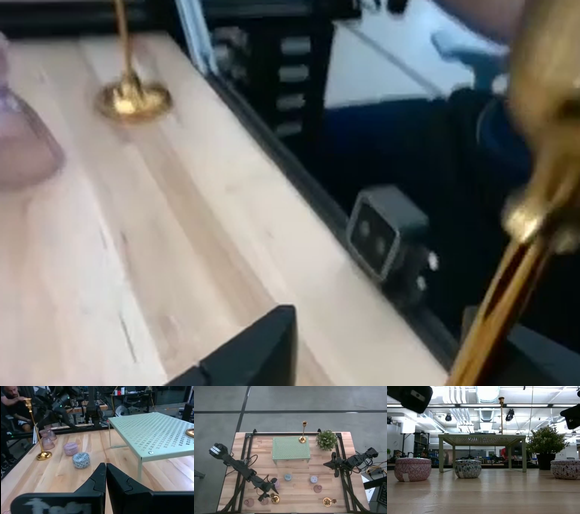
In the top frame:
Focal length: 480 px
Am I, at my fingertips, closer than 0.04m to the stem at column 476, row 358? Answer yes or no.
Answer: yes
